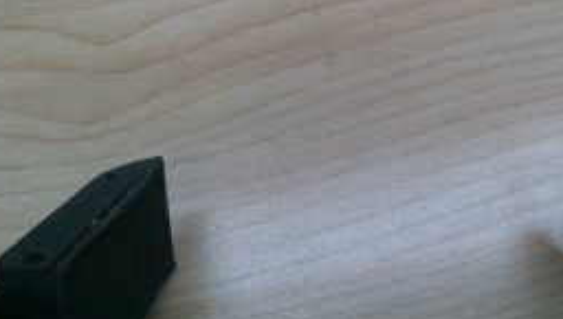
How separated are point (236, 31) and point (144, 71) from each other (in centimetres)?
2.6

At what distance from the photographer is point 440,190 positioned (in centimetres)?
10.5

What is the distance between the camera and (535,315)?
0.300ft

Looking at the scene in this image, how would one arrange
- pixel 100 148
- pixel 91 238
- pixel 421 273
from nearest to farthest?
pixel 91 238
pixel 421 273
pixel 100 148

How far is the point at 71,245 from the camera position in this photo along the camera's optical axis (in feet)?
0.22

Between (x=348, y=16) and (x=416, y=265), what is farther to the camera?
(x=348, y=16)

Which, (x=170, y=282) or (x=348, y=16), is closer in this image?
(x=170, y=282)

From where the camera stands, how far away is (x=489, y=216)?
0.10m

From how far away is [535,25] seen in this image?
0.12 metres

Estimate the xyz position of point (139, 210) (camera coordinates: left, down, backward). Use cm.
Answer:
(2.3, 0.8, -8.1)

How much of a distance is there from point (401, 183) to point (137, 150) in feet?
0.20

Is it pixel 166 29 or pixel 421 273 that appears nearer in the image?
pixel 421 273

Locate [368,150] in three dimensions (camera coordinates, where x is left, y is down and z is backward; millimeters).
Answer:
(-21, -2, -112)

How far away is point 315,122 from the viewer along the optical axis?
0.382 feet

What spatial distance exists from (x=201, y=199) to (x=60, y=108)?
4.5 centimetres

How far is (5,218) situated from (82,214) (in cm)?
5.0

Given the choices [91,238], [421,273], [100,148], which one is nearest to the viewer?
[91,238]

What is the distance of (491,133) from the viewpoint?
0.11 metres

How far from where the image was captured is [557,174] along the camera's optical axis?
104 mm

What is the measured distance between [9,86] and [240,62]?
0.06 m

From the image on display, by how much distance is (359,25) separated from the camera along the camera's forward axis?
12.9 centimetres

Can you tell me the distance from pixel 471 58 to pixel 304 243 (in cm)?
6.6

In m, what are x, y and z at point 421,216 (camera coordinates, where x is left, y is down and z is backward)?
(-0.031, 0.013, -0.103)
